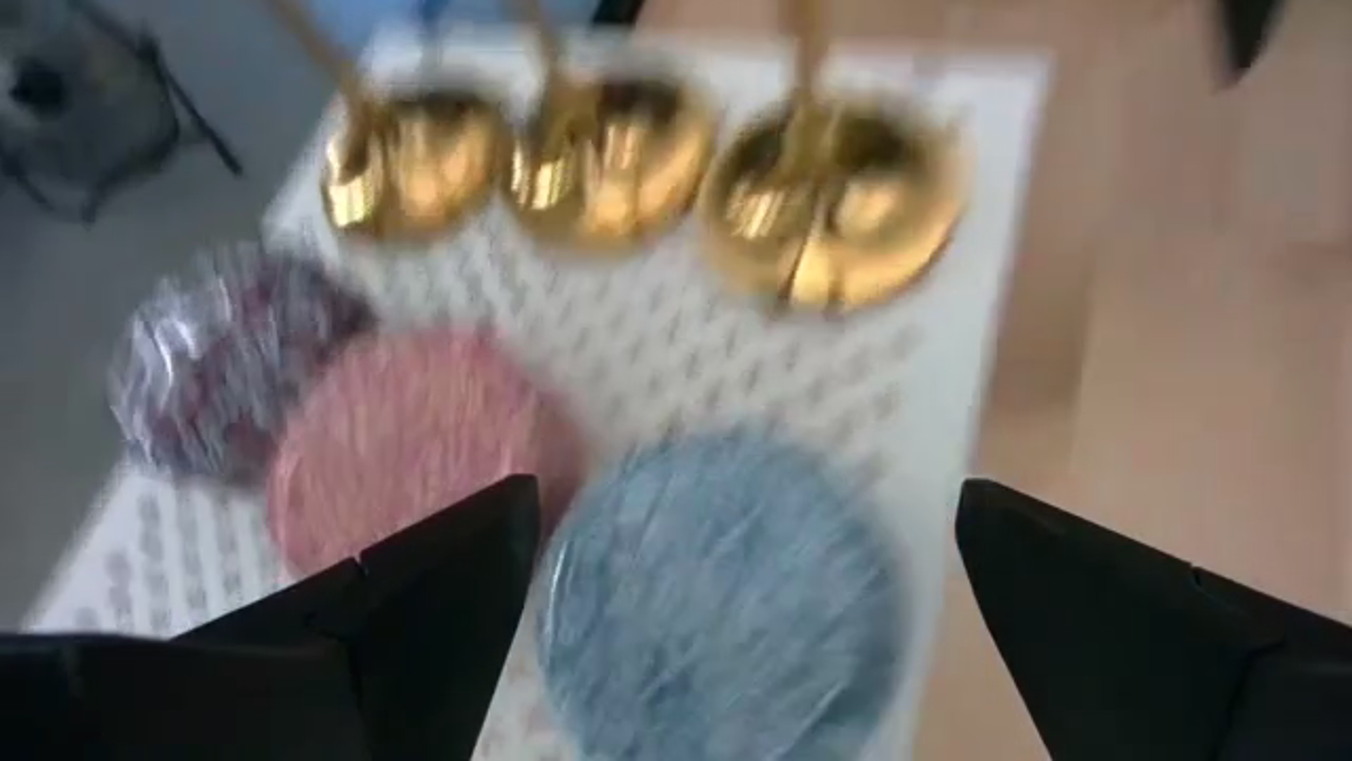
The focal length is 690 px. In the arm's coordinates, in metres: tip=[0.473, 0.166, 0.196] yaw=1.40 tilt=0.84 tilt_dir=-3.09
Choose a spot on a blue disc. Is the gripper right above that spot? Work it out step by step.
Blue disc: pixel (719, 582)
Where the gripper would land: (750, 515)
Error right in the picture ≈ -0.006 m
Error up in the picture ≈ -0.011 m
Picture right, in the arm's axes = (cos(yaw), sin(yaw)) = (cos(1.40), sin(1.40)) = (0.170, 0.985)
Picture up, in the arm's axes = (-sin(yaw), cos(yaw)) = (-0.985, 0.170)
Move = error right * picture right + error up * picture up = -0.006 * (0.170, 0.985) + (-0.011) * (-0.985, 0.170) = (0.010, -0.008) m
Goal = tip + move = (0.473, 0.166) + (0.010, -0.008) = (0.483, 0.158) m
Distance to move = sqrt(0.010^2 + (-0.008)^2) = 0.013 m
Lined up (within 0.02 m)? 0.013 < 0.02, so yes
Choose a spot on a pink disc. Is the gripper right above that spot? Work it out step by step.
Pink disc: pixel (412, 432)
Where the gripper would land: (750, 515)
Error right in the picture ≈ -0.066 m
Error up in the picture ≈ 0.020 m
Picture right, in the arm's axes = (cos(yaw), sin(yaw)) = (cos(1.40), sin(1.40)) = (0.170, 0.985)
Picture up, in the arm's axes = (-sin(yaw), cos(yaw)) = (-0.985, 0.170)
Move = error right * picture right + error up * picture up = -0.066 * (0.170, 0.985) + 0.020 * (-0.985, 0.170) = (-0.031, -0.062) m
Goal = tip + move = (0.473, 0.166) + (-0.031, -0.062) = (0.442, 0.104) m
Distance to move = sqrt((-0.031)^2 + (-0.062)^2) = 0.069 m
Lined up (within 0.02 m)? 0.069 >= 0.02, so no
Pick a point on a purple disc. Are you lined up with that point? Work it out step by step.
Purple disc: pixel (222, 362)
Where the gripper would land: (750, 515)
Error right in the picture ≈ -0.119 m
Error up in the picture ≈ 0.041 m
Picture right, in the arm's axes = (cos(yaw), sin(yaw)) = (cos(1.40), sin(1.40)) = (0.170, 0.985)
Picture up, in the arm's axes = (-sin(yaw), cos(yaw)) = (-0.985, 0.170)
Move = error right * picture right + error up * picture up = -0.119 * (0.170, 0.985) + 0.041 * (-0.985, 0.170) = (-0.061, -0.110) m
Goal = tip + move = (0.473, 0.166) + (-0.061, -0.110) = (0.412, 0.056) m
Distance to move = sqrt((-0.061)^2 + (-0.110)^2) = 0.126 m
Lined up (within 0.02 m)? 0.126 >= 0.02, so no
